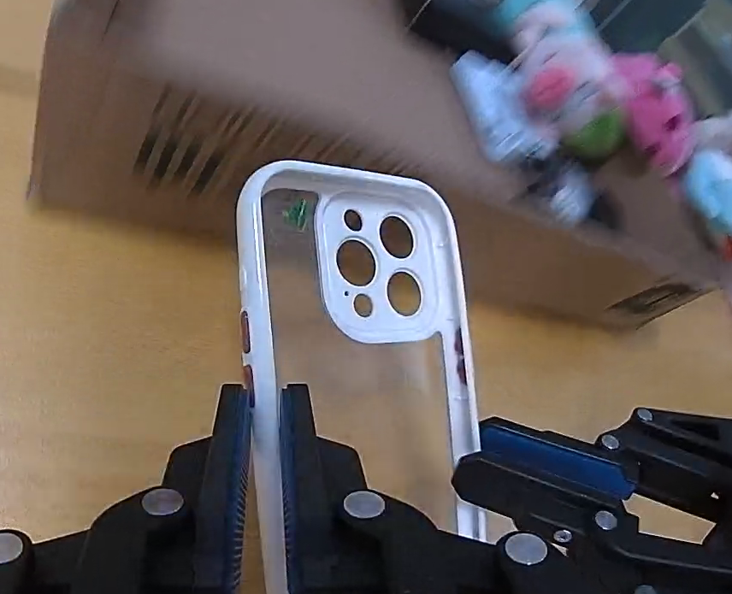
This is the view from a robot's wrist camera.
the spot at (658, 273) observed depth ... 30.2 centimetres.
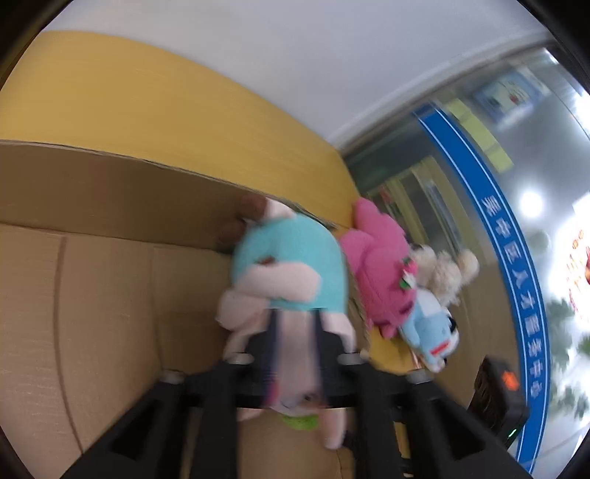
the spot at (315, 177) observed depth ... 50.6 centimetres.
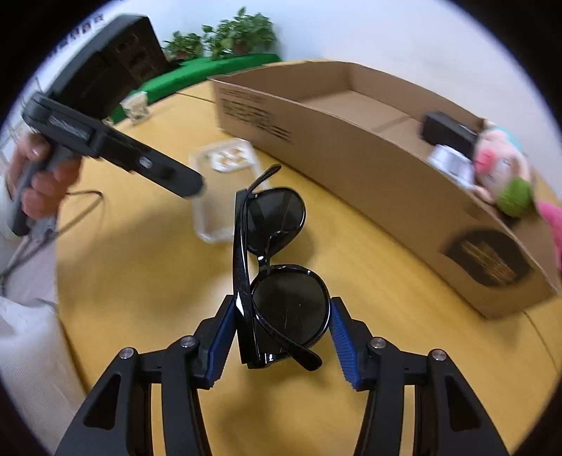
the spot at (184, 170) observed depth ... 12.9 centimetres.
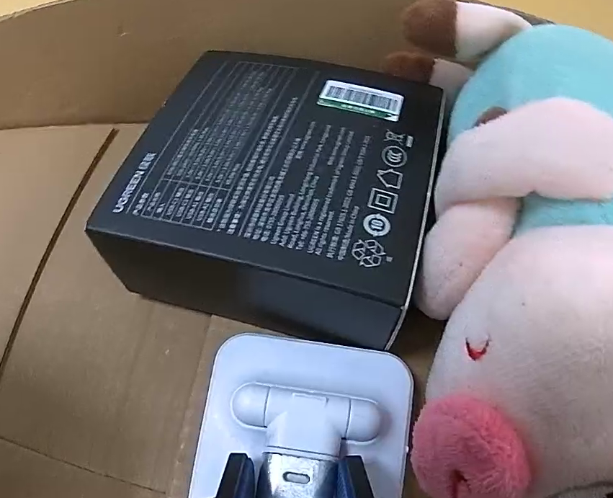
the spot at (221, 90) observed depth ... 17.3 centimetres.
